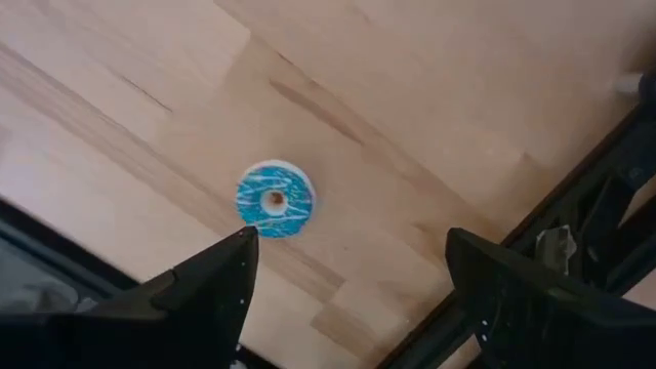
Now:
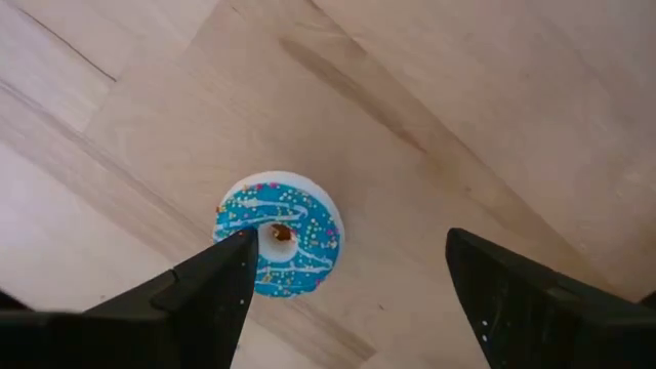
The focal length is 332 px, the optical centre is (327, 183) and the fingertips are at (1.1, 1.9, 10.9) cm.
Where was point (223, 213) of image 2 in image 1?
[241, 185]
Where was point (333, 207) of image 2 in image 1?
[307, 179]
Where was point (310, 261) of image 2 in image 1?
[294, 212]
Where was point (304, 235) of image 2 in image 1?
[290, 196]
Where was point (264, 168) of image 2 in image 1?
[266, 158]
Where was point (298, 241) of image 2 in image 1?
[287, 200]
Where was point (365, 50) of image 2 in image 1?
[318, 84]
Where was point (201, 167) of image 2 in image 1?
[227, 161]
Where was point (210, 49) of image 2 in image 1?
[230, 91]
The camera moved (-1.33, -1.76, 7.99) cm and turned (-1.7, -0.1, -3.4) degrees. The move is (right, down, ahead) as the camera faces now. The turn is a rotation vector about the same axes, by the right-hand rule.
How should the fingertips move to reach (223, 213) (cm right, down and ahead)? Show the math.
Same point in image 1: (241, 185)
Lens distortion: small
Corrected for the turn = (241, 185) rotated by (1.7, 0.1, 3.4) degrees = (242, 170)
Disparity in y = 170 - 213 = -43 px
Pixels from centre = 170 - 183 = -13 px
Depth = (focal length · move down - pixels from centre · move ahead) / disparity = (332 · (-1.76) - (-13) · 7.99) / (-43) = (-584.32 - (-103.87)) / (-43) = -480.45 / (-43) = 11.2 cm
Right of the camera = (x - centre x) · depth / focal length = (223 - 327) · 11.2 / 332 = -3.5 cm
Down from the camera = (y - centre y) · depth / focal length = (213 - 183) · 11.2 / 332 = 1.0 cm
Offset = (right, down, depth) - fingertips = (-3.5, 1.0, 11.2) - (1.1, 1.9, 10.9) = (-4.6, -0.9, 0.3) cm
Is that point where the fingertips would close? maybe
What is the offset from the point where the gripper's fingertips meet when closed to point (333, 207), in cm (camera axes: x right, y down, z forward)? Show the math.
Same point in image 1: (307, 179)
Lens distortion: small
Corrected for the turn = (307, 179) rotated by (1.7, 0.1, 3.4) degrees = (308, 168)
Disparity in y = 168 - 207 = -39 px
Pixels from centre = 168 - 183 = -15 px
Depth = (focal length · move down - pixels from centre · move ahead) / disparity = (332 · (-1.76) - (-15) · 7.99) / (-39) = (-584.32 - (-119.85)) / (-39) = -464.47 / (-39) = 11.9 cm
Right of the camera = (x - centre x) · depth / focal length = (333 - 327) · 11.9 / 332 = 0.2 cm
Down from the camera = (y - centre y) · depth / focal length = (207 - 183) · 11.9 / 332 = 0.9 cm
Offset = (right, down, depth) - fingertips = (0.2, 0.9, 11.9) - (1.1, 1.9, 10.9) = (-0.9, -1.0, 1.0) cm
Is that point where the fingertips would close? maybe
